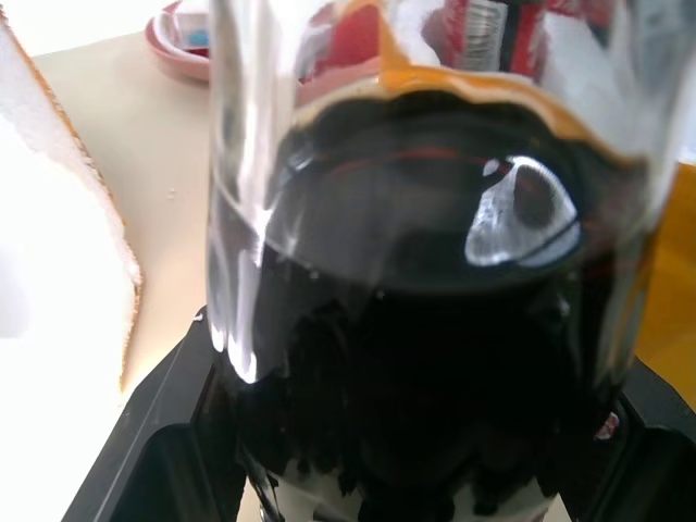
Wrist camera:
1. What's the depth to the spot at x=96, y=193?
18.8 cm
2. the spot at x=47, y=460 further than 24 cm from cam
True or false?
false
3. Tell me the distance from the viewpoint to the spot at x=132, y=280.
20.6 cm
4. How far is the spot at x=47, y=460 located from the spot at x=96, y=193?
10.8 cm
